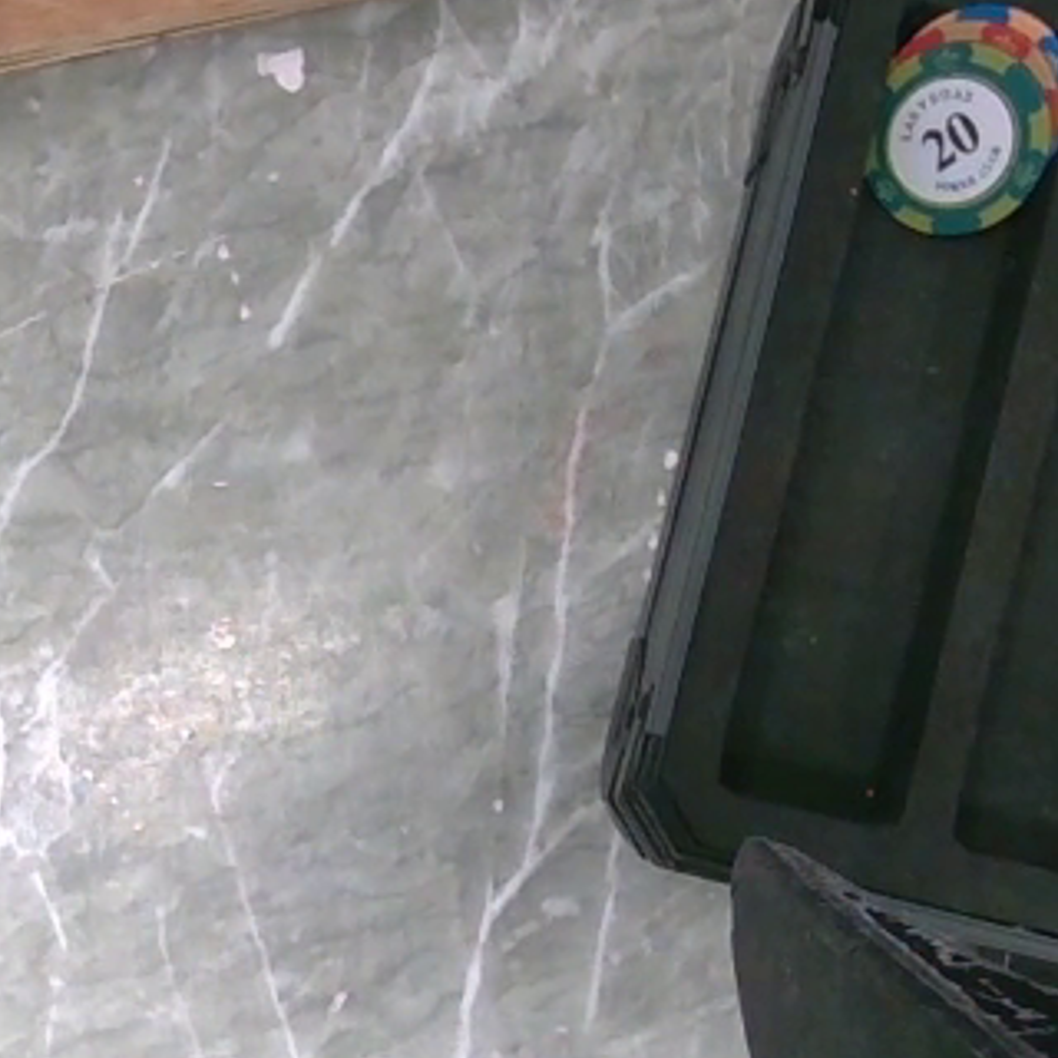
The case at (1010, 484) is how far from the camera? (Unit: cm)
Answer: I'd say 30 cm.
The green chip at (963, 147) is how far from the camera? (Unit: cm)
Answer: I'd say 31 cm.
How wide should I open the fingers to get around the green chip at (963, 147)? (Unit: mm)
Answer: roughly 36 mm
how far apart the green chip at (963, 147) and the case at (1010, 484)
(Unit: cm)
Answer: They're about 7 cm apart.
